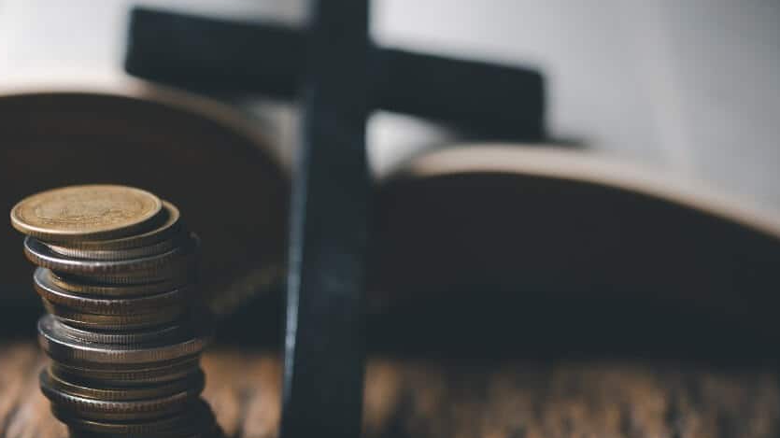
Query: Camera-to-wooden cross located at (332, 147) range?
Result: 28.2 cm
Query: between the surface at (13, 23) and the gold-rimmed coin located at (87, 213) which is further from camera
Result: the surface at (13, 23)
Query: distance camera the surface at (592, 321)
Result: 31.8 cm
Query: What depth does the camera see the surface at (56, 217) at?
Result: 24.1 cm
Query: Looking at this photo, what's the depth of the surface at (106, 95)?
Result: 27.5 cm
